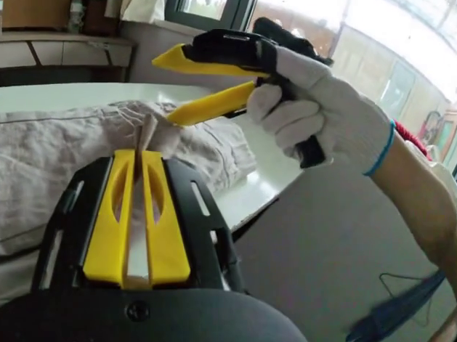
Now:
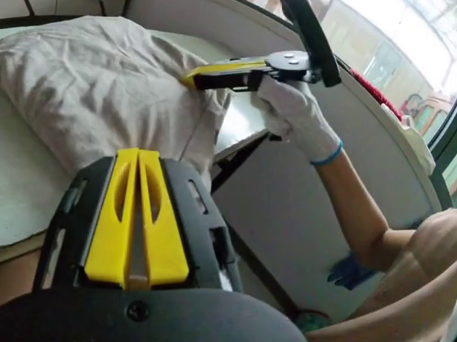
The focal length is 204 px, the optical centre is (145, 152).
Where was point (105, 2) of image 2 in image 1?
[111, 51]
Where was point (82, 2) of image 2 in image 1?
[88, 52]
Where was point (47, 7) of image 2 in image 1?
[53, 57]
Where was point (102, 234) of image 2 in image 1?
moved
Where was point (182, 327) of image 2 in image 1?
on the gripper
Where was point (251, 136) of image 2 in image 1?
[243, 219]
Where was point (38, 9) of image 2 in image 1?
[44, 59]
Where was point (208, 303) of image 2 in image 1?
on the gripper
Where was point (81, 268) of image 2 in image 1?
on the gripper
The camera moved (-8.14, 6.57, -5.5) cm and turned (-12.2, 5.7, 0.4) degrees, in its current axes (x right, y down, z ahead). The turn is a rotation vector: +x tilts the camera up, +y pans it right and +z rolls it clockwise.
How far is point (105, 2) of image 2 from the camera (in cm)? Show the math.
Same point in image 1: (111, 51)
Lens distortion: too large to triangulate
Depth by eye ≈ 107.0 cm
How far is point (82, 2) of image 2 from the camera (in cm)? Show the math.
Same point in image 1: (88, 52)
Lens distortion: too large to triangulate
Depth by eye ≈ 99.5 cm
